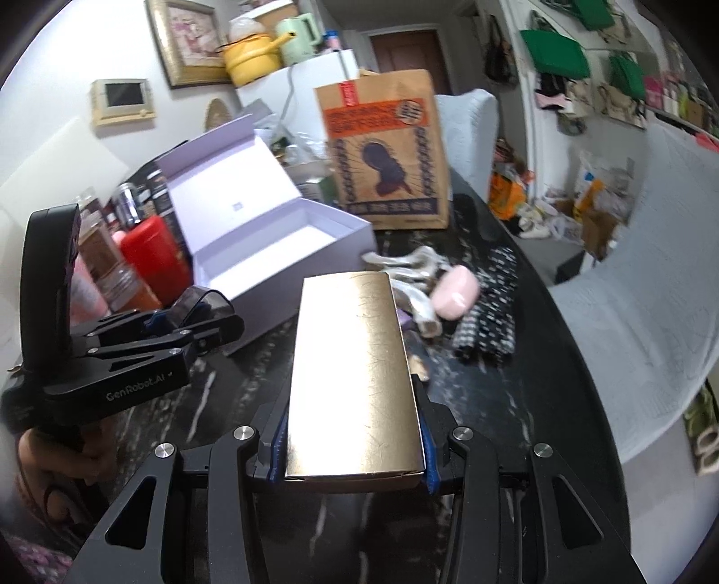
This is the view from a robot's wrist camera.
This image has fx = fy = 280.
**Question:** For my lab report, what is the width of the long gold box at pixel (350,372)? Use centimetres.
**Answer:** 4.4 cm

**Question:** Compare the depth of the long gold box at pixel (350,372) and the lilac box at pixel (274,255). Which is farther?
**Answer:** the lilac box

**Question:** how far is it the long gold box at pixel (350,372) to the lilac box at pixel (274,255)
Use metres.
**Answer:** 0.383 m

